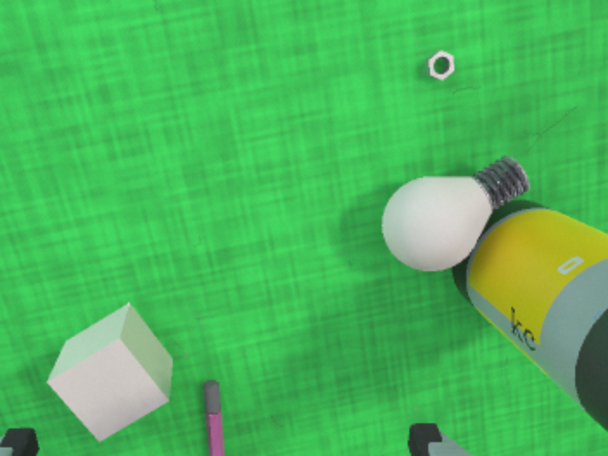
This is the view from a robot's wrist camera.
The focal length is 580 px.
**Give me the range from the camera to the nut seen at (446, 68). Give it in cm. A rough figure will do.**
23 centimeters

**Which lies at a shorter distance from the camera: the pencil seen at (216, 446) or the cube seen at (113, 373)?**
The cube

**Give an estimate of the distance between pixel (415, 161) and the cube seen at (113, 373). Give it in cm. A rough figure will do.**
15 centimeters

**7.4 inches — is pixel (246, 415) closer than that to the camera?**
No

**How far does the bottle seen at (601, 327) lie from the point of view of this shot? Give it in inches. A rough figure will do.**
7 inches

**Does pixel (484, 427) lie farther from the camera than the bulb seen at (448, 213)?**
Yes

